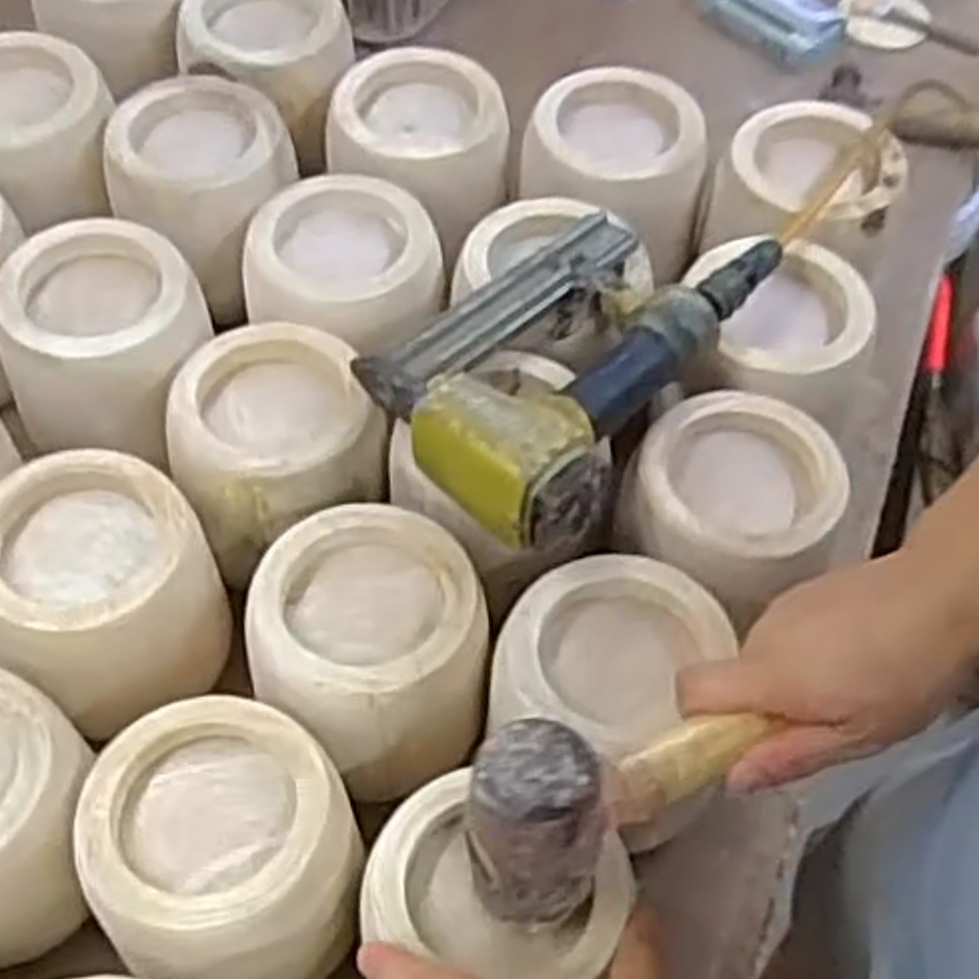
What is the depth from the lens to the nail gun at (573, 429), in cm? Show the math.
Edges: (419, 472), (786, 249)
Actual span across the line of sight ~ 25.1 cm
Span in the image = sqrt((786 - 419)**2 + (472 - 249)**2) = 429 px
Focal length ~ 1220 px
Depth = focal length * actual span / span in the image = 1220 * 25.1 / 429 = 71.4 cm
